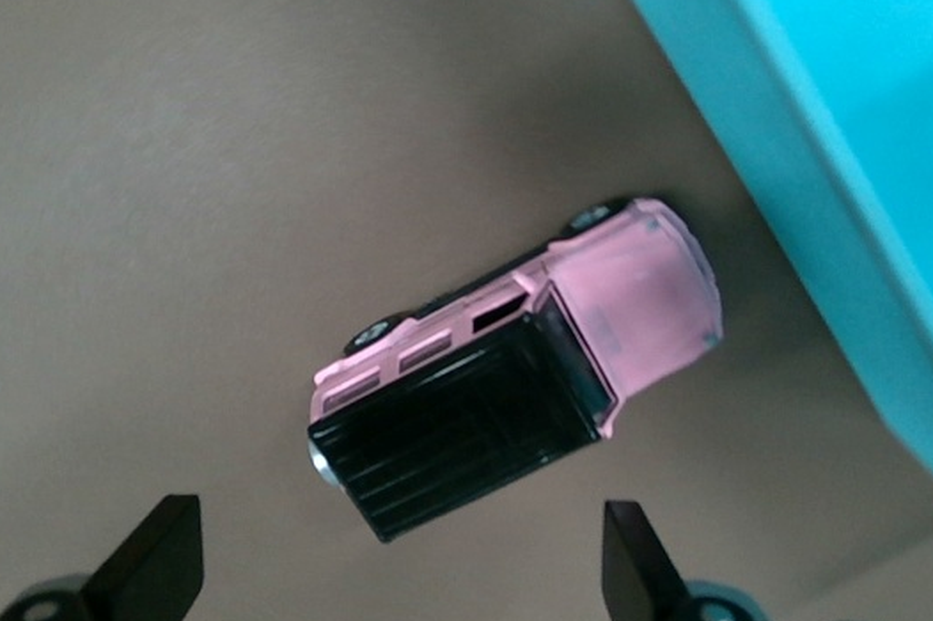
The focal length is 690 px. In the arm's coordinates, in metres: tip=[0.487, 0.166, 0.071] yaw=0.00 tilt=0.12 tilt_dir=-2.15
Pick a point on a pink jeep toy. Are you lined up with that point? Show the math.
Pink jeep toy: at (470, 389)
Where the gripper would land: (419, 458)
Gap right in the image ≈ 0.015 m
Gap up in the image ≈ 0.021 m
Image right, in the arm's axes = (cos(yaw), sin(yaw)) = (cos(0.00), sin(0.00)) = (1.000, 0.000)
Image up, in the arm's axes = (-sin(yaw), cos(yaw)) = (0.000, 1.000)
Move = gap right · image right + gap up · image up = 0.015 · (1.000, 0.000) + 0.021 · (0.000, 1.000) = (0.015, 0.021) m
New position = tip + move = (0.487, 0.166) + (0.015, 0.021) = (0.502, 0.187) m
Distance to move = √(0.015² + 0.021²) = 0.026 m
Lined up (within 0.02 m)? 0.026 ≥ 0.02, so no
